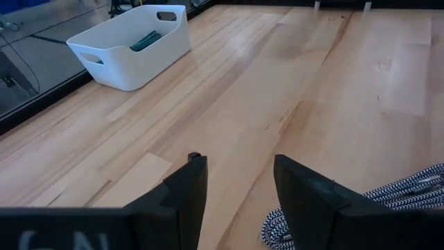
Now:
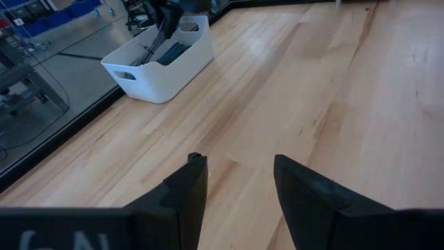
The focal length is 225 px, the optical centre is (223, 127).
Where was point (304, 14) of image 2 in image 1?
[285, 15]
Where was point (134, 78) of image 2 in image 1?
[102, 62]
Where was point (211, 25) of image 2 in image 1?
[191, 17]
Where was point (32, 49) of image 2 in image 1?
[2, 28]
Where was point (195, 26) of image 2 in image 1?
[173, 15]
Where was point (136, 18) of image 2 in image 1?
[120, 7]
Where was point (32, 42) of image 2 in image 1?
[2, 20]
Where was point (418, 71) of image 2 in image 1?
[382, 77]
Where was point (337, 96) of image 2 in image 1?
[306, 95]
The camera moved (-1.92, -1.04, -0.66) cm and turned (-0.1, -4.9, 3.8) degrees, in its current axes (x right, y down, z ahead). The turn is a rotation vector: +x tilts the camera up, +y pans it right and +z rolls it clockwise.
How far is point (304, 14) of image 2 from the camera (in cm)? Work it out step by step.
In image 1: (285, 15)
Lens distortion: small
Without the rotation = (285, 15) rotated by (0.1, 4.9, -3.8) degrees = (298, 7)
Parallax in y = 7 - 14 = -7 px, too small to triangulate
Depth ≈ 54.7 cm
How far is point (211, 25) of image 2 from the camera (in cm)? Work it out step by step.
In image 1: (191, 17)
Lens distortion: small
Without the rotation = (191, 17) rotated by (0.1, 4.9, -3.8) degrees = (203, 19)
Parallax in x = 203 - 211 = -8 px, too small to triangulate
Depth ≈ 65.2 cm
